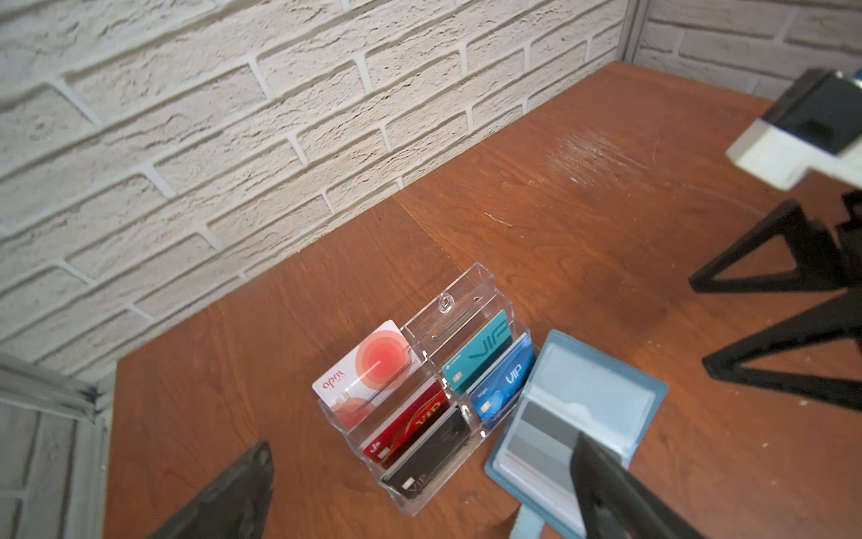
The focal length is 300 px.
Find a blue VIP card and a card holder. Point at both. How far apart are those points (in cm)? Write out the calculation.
Blue VIP card: pixel (480, 352), depth ≈ 31.6 cm
Card holder: pixel (417, 429), depth ≈ 30.0 cm
Difference across the image ≈ 9.4 cm
Depth difference = 31.6 - 30.0 = 1.6 cm
Total distance = √(difference across the image² + depth difference²) = √(9.4² + 1.6²) = 9.5 cm
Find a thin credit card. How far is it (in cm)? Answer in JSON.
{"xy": [447, 439], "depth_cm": 29.6}
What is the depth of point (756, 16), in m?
0.511
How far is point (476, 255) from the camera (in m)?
0.455
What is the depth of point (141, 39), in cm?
30.9
